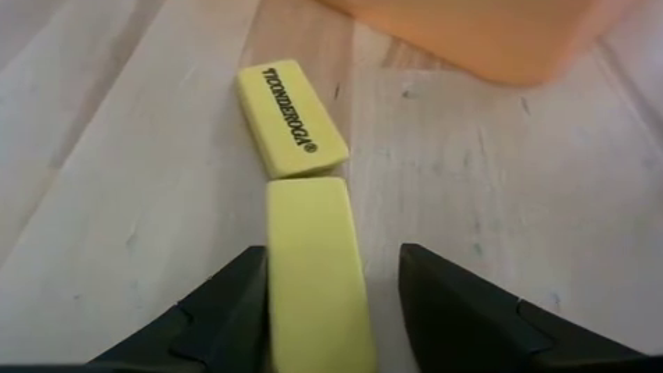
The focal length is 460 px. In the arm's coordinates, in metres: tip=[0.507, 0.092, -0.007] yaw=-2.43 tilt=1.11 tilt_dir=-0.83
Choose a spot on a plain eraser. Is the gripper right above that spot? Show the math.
Plain eraser: at (318, 277)
Spot straight below the gripper: (341, 269)
Gap right in the picture ≈ -0.005 m
Gap up in the picture ≈ -0.006 m
Picture right, in the arm's axes = (cos(yaw), sin(yaw)) = (cos(-2.43), sin(-2.43)) = (-0.757, -0.653)
Picture up, in the arm's axes = (-sin(yaw), cos(yaw)) = (0.653, -0.757)
Move = gap right × picture right + gap up × picture up = -0.005 × (-0.757, -0.653) + (-0.006) × (0.653, -0.757) = (0.000, 0.008) m
Goal = tip + move = (0.507, 0.092) + (0.000, 0.008) = (0.507, 0.100) m
Distance to move = √(0.000² + 0.008²) = 0.008 m
Lined up (within 0.02 m)? 0.008 < 0.02, so yes
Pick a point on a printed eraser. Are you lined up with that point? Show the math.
Printed eraser: at (290, 118)
Spot straight below the gripper: (341, 269)
Gap right in the picture ≈ -0.013 m
Gap up in the picture ≈ 0.047 m
Picture right, in the arm's axes = (cos(yaw), sin(yaw)) = (cos(-2.43), sin(-2.43)) = (-0.757, -0.653)
Picture up, in the arm's axes = (-sin(yaw), cos(yaw)) = (0.653, -0.757)
Move = gap right × picture right + gap up × picture up = -0.013 × (-0.757, -0.653) + 0.047 × (0.653, -0.757) = (0.041, -0.027) m
Goal = tip + move = (0.507, 0.092) + (0.041, -0.027) = (0.548, 0.065) m
Distance to move = √(0.041² + (-0.027)²) = 0.049 m
Lined up (within 0.02 m)? 0.049 ≥ 0.02, so no
